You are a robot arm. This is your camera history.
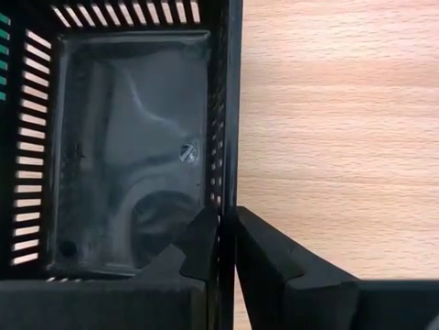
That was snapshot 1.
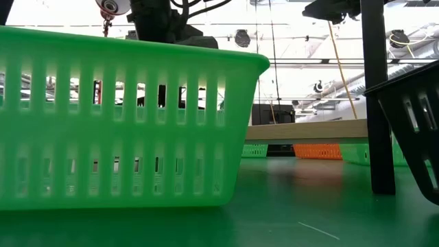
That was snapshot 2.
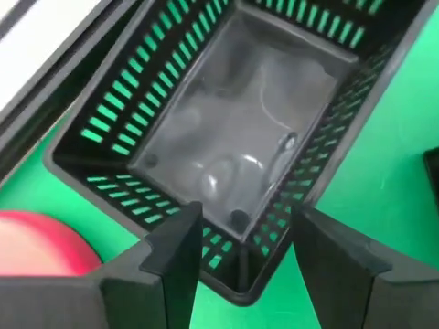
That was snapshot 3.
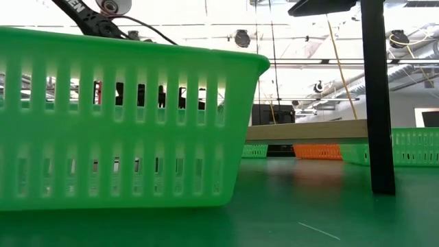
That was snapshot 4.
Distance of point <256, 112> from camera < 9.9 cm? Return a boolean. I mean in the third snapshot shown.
false

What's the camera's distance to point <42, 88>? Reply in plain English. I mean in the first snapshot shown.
Along the camera's viewing axis, point <42, 88> is 16.1 cm out.

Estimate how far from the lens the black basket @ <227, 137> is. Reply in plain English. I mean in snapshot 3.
The depth of the black basket @ <227, 137> is 17.4 cm.

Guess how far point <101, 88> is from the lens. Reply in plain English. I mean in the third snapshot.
The depth at point <101, 88> is 13.4 cm.

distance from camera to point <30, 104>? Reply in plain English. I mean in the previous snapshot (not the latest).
The distance between the lens and point <30, 104> is 18.1 cm.

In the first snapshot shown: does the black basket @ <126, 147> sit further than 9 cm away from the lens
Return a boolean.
true

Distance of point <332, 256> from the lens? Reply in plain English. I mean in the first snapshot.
The camera sees point <332, 256> at a depth of 15.2 cm.

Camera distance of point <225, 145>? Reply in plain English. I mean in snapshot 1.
In camera coordinates, point <225, 145> has a depth of 10.2 cm.

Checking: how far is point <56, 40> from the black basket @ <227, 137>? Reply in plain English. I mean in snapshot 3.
The vector from point <56, 40> to the black basket @ <227, 137> has a length of 12.3 cm.

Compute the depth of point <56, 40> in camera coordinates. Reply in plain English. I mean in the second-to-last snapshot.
The distance from the camera to point <56, 40> is 18.4 cm.

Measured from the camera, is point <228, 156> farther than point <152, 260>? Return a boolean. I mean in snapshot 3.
true

